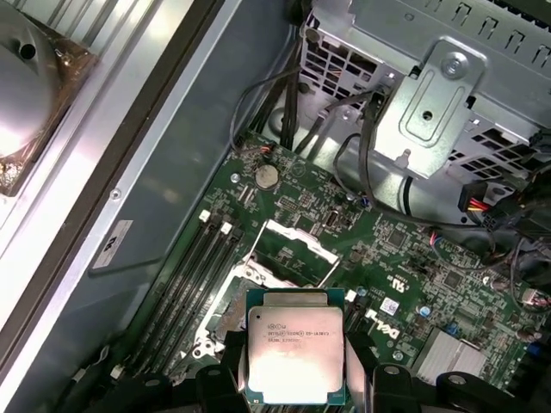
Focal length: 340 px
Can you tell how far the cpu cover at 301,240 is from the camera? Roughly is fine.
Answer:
293 millimetres
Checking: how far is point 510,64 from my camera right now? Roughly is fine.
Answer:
214 millimetres
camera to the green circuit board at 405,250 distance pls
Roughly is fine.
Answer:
290 millimetres
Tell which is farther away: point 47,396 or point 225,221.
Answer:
point 225,221
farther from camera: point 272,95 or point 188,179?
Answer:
point 272,95
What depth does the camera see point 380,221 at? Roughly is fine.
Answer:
292 millimetres
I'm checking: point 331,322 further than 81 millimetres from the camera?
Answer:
yes
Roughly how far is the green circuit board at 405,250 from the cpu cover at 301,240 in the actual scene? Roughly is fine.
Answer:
90 millimetres
